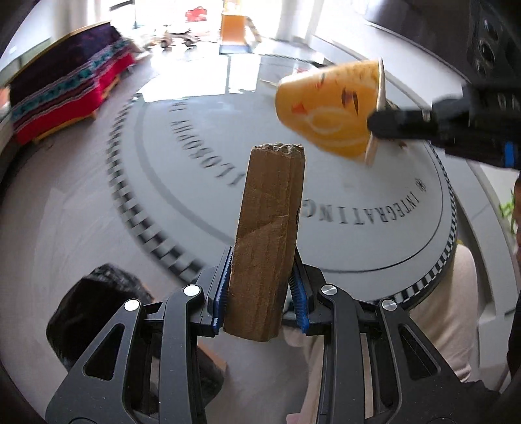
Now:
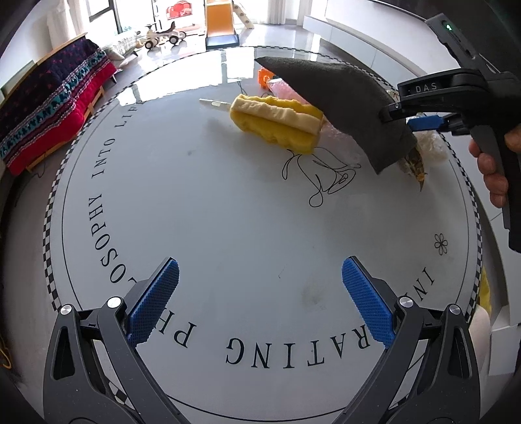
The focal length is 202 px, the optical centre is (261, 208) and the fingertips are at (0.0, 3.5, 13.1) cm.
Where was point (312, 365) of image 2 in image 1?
[357, 224]
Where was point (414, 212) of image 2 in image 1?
[399, 162]
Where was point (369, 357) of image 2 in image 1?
[390, 229]
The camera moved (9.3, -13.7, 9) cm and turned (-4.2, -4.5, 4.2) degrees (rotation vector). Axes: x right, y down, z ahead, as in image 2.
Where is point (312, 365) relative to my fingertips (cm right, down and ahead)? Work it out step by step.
In image 1: (357, 224)
Lens distortion: too large to triangulate
Depth by eye ~ 12.7 cm
Right of the camera ~ 4.2 cm
Down from the camera ~ 13.1 cm
From the fingertips = (right, down, depth) - fingertips = (4.2, 13.1, 12.7) - (0.0, 3.5, 13.1) = (4.2, 9.6, -0.4) cm
Between the fingers? no
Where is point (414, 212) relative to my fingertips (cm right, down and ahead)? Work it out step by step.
In image 1: (399, 162)
Lens distortion: too large to triangulate
Depth by eye ~ 20.0 cm
Right of the camera ~ 19.3 cm
Down from the camera ~ 0.4 cm
From the fingertips = (right, down, depth) - fingertips = (19.3, 0.4, 20.0) - (0.0, 3.5, 13.1) = (19.3, -3.1, 6.9) cm
Between the fingers? no
